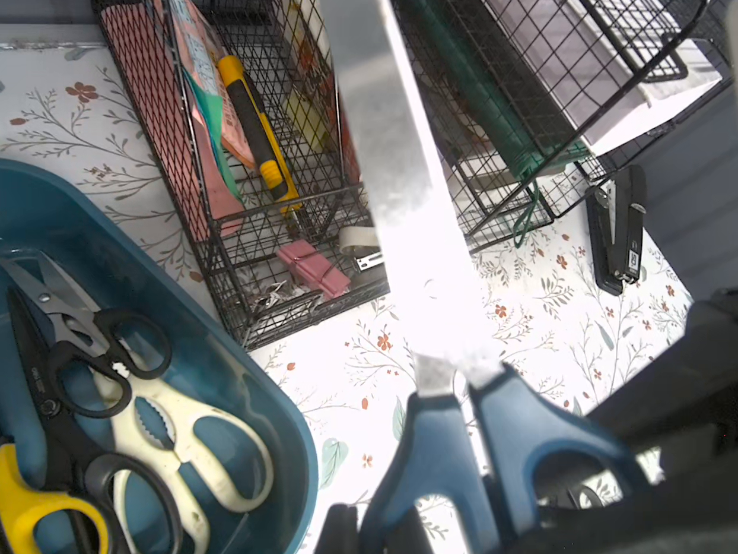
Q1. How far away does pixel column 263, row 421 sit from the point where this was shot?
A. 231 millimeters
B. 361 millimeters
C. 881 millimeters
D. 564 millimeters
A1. A.

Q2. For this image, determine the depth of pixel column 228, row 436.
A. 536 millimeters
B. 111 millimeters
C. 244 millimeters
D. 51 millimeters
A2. C.

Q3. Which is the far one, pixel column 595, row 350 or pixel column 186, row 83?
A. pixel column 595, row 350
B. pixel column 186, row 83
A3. A.

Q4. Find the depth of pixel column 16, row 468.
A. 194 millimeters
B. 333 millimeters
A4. A.

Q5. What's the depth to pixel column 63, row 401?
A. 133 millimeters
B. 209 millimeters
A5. B.

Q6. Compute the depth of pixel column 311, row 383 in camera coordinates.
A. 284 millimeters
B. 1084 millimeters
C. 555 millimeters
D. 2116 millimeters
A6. A.

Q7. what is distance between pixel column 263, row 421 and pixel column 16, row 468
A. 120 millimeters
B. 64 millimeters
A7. A.

